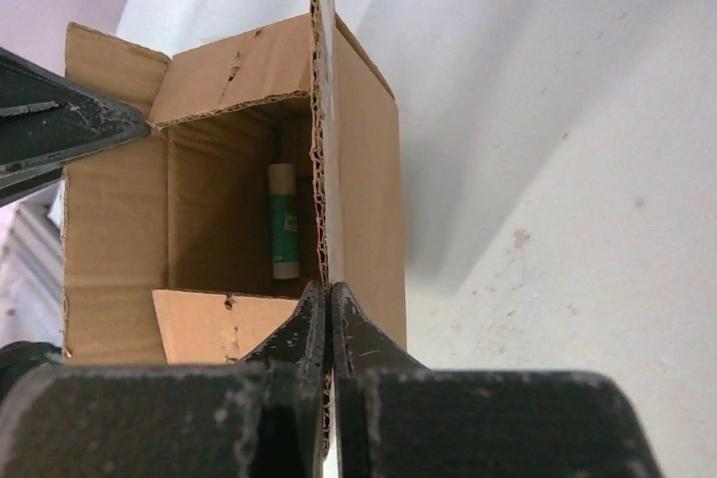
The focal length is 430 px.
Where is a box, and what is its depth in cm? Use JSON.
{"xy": [276, 95], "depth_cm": 17.9}
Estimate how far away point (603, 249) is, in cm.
27.1
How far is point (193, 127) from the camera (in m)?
0.236
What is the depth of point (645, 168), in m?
0.261
